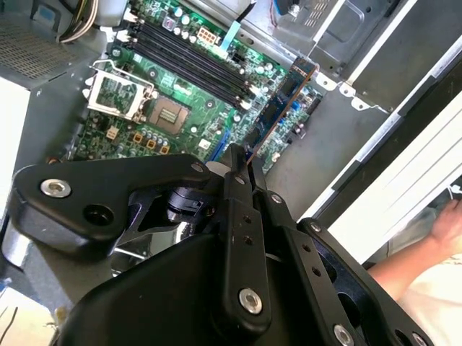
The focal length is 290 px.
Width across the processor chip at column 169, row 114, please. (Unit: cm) 4.0 cm
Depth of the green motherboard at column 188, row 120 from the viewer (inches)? 14.2 in
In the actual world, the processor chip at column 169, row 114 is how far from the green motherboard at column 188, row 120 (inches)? 1.0 in
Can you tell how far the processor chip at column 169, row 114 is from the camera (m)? 0.355 m
